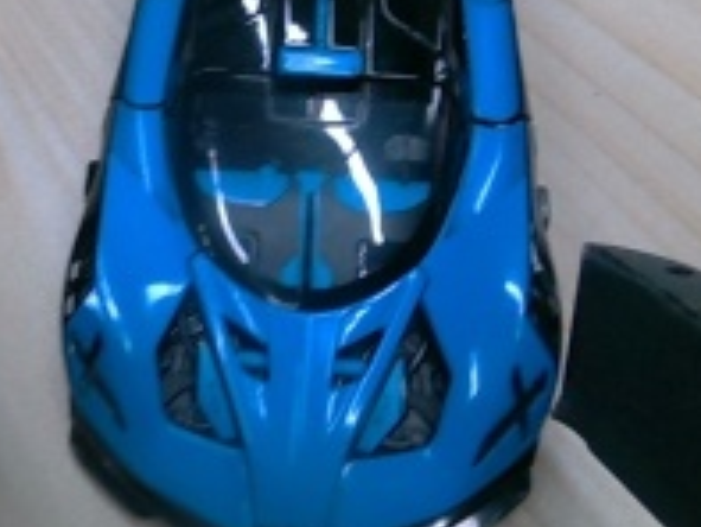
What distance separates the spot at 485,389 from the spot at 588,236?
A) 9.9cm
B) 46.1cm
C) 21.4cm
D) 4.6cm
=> D) 4.6cm
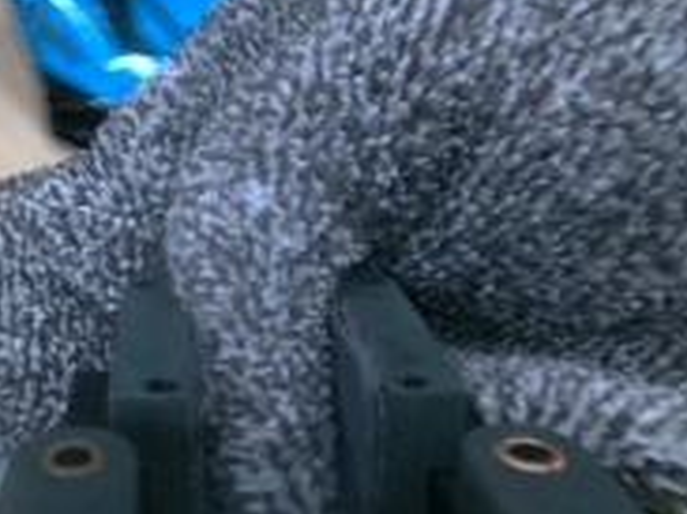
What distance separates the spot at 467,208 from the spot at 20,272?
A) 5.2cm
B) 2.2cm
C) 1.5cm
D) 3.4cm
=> A) 5.2cm
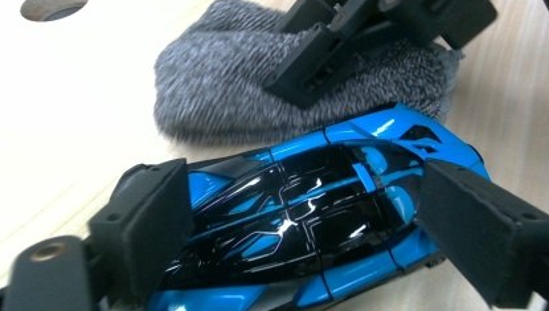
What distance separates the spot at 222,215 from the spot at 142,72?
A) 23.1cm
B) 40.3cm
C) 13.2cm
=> C) 13.2cm
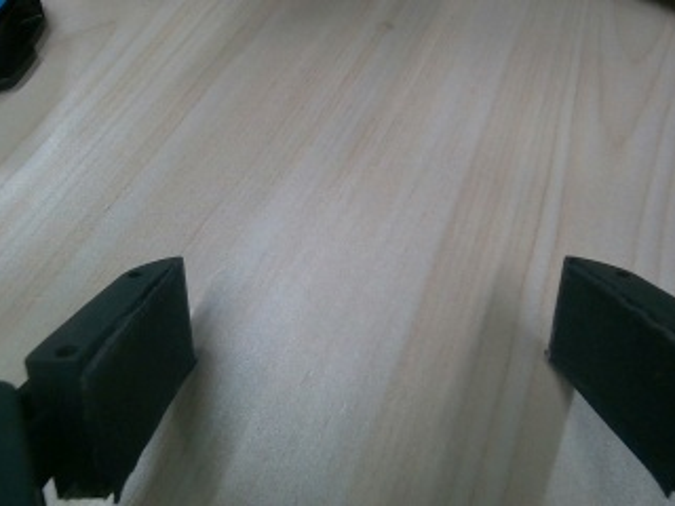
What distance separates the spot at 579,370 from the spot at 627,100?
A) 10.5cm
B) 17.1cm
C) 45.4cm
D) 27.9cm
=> A) 10.5cm
